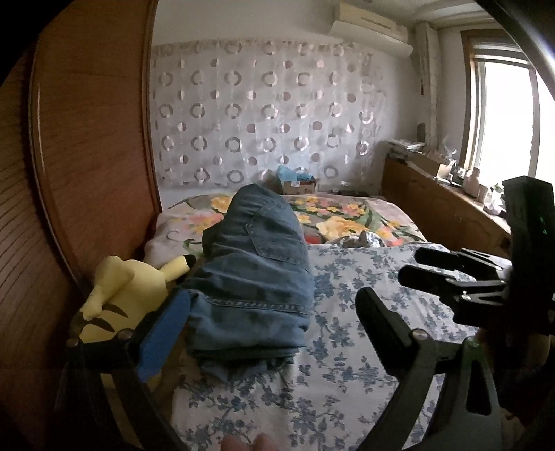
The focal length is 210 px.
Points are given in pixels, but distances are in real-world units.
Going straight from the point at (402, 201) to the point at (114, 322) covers 2.32 metres.
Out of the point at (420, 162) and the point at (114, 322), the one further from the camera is the point at (420, 162).
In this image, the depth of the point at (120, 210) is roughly 0.73 metres.
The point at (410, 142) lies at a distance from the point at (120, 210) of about 2.58 metres.
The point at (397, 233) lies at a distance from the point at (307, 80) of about 1.61 metres.
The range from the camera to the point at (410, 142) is 1.84 metres.
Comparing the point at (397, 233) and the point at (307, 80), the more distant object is the point at (307, 80).
